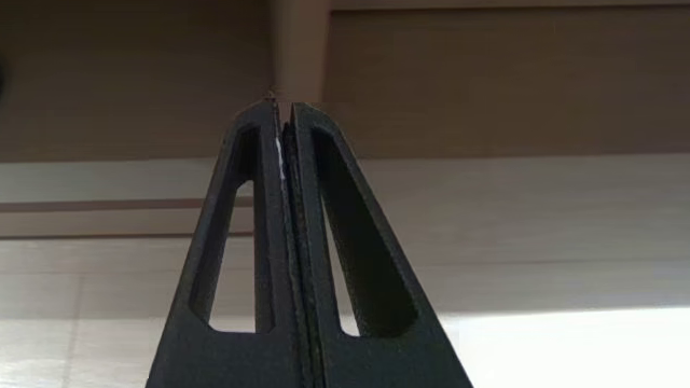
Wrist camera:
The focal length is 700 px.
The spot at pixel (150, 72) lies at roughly 105.0 cm from the camera.
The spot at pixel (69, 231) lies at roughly 89.8 cm from the camera.
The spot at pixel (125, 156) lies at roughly 92.6 cm from the camera.
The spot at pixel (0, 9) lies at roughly 111.8 cm from the camera.
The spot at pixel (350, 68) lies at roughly 120.5 cm from the camera.
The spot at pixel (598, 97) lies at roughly 121.5 cm from the camera.
